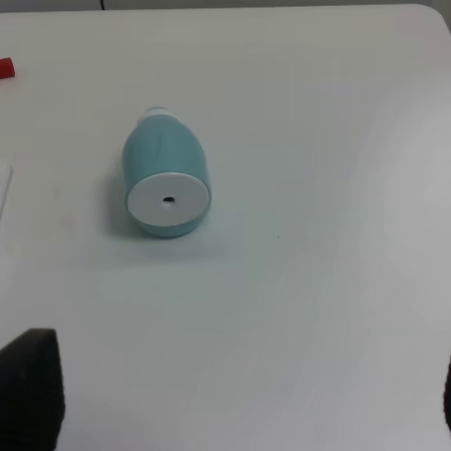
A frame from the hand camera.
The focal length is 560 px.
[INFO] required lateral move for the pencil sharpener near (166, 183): Left
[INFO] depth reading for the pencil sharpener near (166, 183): 0.391 metres
